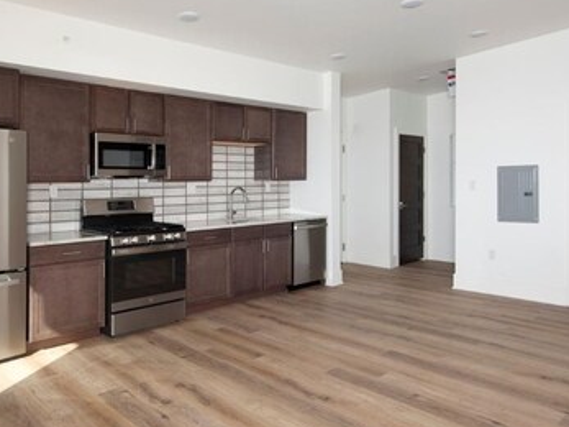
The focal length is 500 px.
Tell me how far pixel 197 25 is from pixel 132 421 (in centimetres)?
330

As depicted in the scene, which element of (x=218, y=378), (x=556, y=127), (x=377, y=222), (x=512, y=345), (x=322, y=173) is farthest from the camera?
(x=377, y=222)

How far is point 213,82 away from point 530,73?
3.34 metres

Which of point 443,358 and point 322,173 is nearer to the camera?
point 443,358

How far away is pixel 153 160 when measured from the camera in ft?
15.8

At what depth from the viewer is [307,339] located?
4252 mm

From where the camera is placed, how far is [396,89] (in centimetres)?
789

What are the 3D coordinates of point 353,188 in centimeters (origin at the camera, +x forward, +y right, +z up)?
(843, 110, 42)

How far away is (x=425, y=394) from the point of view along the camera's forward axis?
3165 mm

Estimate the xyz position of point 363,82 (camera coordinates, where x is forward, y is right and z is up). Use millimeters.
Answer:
(7205, 1070, 1821)

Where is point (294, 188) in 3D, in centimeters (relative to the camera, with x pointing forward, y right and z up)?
(691, 11, 35)

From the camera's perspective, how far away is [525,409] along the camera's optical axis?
3.00 meters

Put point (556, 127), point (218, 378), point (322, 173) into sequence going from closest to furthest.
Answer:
point (218, 378)
point (556, 127)
point (322, 173)

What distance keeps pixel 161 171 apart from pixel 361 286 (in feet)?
9.81

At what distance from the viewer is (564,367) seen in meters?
3.70

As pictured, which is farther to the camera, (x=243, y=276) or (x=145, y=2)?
(x=243, y=276)

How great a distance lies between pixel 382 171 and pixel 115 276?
16.2 feet

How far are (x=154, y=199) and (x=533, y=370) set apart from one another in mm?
3662

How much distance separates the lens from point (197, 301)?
5069 millimetres

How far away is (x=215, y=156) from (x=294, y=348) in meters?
2.74

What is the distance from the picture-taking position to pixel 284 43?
5.10 metres

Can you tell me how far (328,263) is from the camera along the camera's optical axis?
6539 mm

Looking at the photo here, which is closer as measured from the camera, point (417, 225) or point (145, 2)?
point (145, 2)
